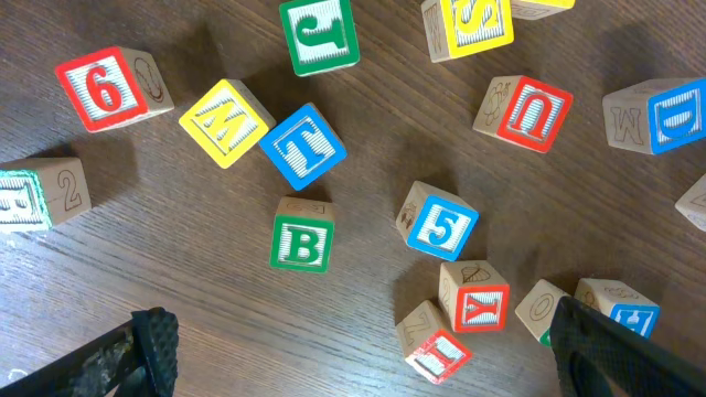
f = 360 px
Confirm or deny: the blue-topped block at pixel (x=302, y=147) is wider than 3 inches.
No
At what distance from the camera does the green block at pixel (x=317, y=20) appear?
Roughly 6.0 inches
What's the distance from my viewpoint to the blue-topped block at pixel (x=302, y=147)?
Roughly 6.6 inches
